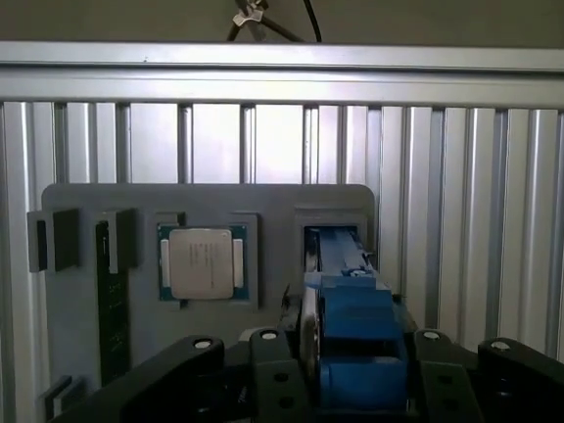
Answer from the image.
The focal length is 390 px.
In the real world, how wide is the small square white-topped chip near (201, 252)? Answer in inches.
approx. 1.4 inches
